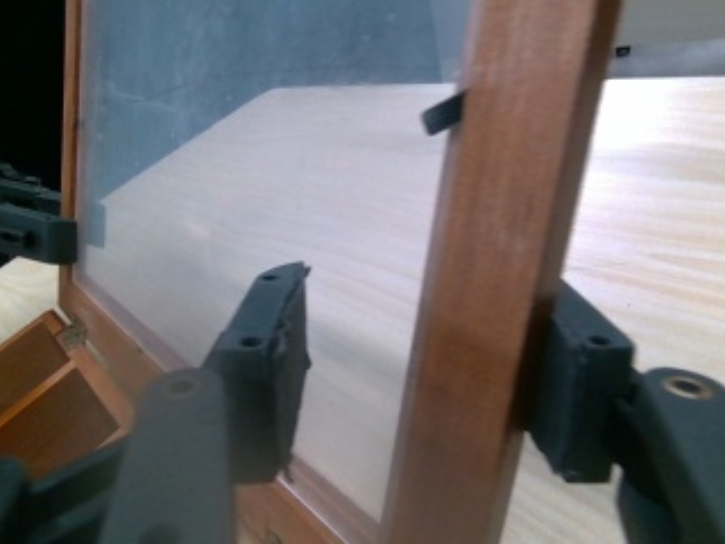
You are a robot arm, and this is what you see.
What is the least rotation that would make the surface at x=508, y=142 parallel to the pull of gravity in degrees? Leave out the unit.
41
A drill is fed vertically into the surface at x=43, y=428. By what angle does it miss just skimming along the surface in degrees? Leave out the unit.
21
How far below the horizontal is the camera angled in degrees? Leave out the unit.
36
